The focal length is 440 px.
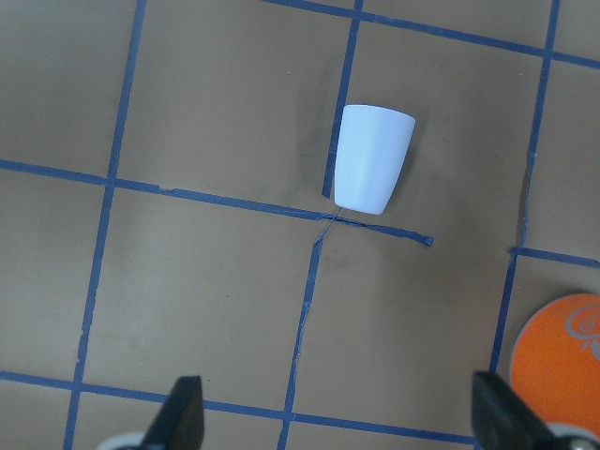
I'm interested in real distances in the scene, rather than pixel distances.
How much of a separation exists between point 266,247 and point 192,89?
0.199m

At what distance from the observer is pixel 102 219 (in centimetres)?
49.3

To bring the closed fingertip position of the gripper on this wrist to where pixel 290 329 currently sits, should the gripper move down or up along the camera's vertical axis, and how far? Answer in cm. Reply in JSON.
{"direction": "down", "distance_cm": 6.3}

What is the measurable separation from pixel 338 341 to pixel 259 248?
0.474 ft

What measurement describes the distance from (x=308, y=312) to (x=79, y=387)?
277mm

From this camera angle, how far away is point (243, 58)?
1.630ft

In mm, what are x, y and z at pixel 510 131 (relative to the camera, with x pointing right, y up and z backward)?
(249, 113, -518)

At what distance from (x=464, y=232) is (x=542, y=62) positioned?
223mm

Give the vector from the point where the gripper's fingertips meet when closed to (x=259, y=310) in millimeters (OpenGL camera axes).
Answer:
(-61, -40, -347)

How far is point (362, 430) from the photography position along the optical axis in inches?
20.43

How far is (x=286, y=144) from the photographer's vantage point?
50.4 cm

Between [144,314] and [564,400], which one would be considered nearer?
[564,400]

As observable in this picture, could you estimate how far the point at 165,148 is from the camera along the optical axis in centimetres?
49.5

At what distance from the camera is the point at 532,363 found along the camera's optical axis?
0.474 metres

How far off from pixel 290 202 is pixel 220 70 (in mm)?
170

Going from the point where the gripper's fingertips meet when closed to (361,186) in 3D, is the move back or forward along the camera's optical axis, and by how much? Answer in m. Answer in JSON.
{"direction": "forward", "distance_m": 0.289}

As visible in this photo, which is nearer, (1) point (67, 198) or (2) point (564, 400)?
(2) point (564, 400)

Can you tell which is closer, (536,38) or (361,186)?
(361,186)

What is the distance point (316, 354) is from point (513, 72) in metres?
0.408

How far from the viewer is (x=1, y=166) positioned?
0.484 m

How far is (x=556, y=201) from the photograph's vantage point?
523 mm

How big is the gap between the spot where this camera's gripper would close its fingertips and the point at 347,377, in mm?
377

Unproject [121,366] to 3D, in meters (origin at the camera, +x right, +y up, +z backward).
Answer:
(-0.207, -0.160, -0.499)

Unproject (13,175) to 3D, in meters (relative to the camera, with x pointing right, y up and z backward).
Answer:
(-0.322, 0.057, -0.485)

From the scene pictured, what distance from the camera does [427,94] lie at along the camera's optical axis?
51.1 cm
